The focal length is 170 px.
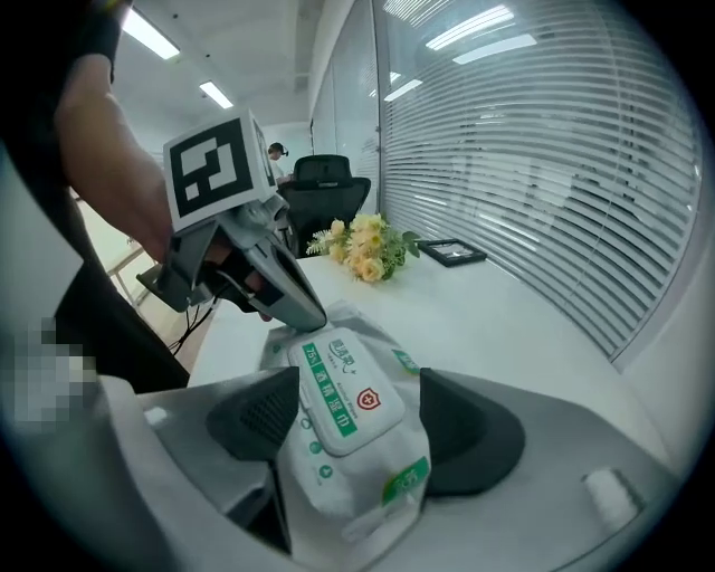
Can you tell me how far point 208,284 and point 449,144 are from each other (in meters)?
0.681

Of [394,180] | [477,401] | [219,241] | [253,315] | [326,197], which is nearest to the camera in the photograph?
[477,401]

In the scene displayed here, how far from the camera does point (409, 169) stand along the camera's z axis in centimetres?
63.6

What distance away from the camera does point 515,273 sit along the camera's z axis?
330mm

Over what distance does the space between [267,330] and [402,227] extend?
30.73 inches

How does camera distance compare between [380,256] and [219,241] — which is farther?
[380,256]

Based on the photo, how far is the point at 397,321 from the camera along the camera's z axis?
0.225 metres

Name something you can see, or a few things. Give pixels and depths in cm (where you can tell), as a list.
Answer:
- lid (344, 393): 11.2 cm
- pack (360, 492)

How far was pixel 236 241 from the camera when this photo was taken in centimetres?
8.9

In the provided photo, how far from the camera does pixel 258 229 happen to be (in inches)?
4.87

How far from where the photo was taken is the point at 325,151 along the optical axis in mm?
2255

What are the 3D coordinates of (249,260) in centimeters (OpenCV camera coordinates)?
(-7.6, -1.8, 10.7)

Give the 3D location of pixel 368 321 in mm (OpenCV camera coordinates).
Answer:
(10, 38, 179)

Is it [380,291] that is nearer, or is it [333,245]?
[380,291]

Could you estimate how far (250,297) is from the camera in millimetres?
122

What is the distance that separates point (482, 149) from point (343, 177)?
2.368 ft

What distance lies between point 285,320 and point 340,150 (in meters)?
1.970

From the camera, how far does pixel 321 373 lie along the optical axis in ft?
0.411
